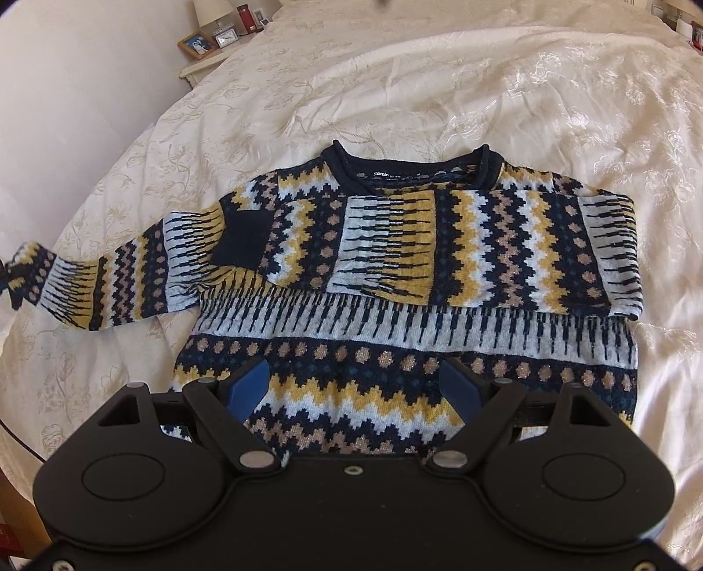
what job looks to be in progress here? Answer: folding a sweater on a bed
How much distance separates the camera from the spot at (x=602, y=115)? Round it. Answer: The depth is 0.32 meters.
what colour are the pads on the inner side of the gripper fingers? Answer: blue
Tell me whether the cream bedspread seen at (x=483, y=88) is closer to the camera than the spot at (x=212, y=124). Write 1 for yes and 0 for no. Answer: 1
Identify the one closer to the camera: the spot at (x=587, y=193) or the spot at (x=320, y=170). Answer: The spot at (x=587, y=193).
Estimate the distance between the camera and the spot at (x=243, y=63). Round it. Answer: It's 0.71 meters away.
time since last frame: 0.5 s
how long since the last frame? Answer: 0.5 s
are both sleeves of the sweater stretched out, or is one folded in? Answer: one stretched out, one folded across
